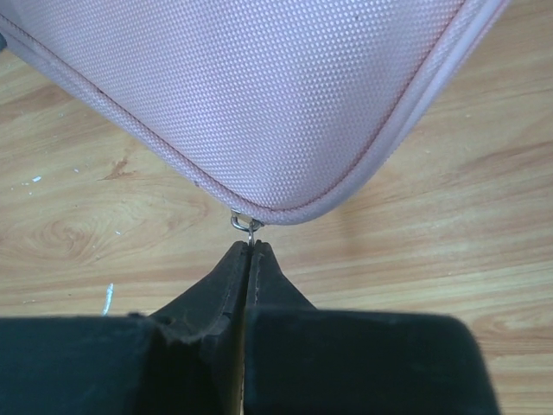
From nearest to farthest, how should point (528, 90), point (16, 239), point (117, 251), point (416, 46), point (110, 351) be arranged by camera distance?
point (110, 351) < point (416, 46) < point (528, 90) < point (117, 251) < point (16, 239)

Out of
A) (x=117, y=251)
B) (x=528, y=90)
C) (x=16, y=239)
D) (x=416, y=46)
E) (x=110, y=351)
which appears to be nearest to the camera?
(x=110, y=351)

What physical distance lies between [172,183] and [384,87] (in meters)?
0.17

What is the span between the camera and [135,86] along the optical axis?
0.13 m

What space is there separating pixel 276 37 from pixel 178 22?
34 mm

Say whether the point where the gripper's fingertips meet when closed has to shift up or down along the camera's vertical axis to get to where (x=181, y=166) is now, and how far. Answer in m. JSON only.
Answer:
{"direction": "up", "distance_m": 0.032}

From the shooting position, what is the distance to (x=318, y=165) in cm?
11.9

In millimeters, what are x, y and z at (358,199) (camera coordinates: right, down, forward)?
(46, -5, 213)

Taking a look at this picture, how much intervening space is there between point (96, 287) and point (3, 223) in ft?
0.32

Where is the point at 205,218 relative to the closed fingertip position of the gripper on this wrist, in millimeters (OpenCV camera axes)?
(-34, -10, 90)

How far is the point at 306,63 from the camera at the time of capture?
0.11 meters

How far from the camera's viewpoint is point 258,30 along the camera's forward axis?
4.48 inches

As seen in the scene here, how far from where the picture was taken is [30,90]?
258mm

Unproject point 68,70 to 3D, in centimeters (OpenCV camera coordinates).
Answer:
(-7.8, -5.2, 13.5)

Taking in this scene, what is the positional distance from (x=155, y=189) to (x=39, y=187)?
0.10m

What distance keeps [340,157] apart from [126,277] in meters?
0.20

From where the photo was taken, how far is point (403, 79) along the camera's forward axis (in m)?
0.11

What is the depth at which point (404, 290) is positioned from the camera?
0.21 m

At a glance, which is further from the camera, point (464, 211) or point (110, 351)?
point (464, 211)

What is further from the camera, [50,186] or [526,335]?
[50,186]

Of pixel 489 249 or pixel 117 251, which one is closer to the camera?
pixel 489 249

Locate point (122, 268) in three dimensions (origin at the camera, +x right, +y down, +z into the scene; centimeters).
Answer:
(-11.1, 4.4, 26.2)

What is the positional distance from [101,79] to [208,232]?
12.6 centimetres

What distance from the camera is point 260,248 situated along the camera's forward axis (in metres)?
0.13

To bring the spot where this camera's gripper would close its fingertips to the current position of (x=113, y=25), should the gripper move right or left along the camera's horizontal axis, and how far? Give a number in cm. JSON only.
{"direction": "left", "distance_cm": 4.5}

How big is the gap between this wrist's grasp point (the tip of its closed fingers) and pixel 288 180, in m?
0.04

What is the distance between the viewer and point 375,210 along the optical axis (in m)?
0.21
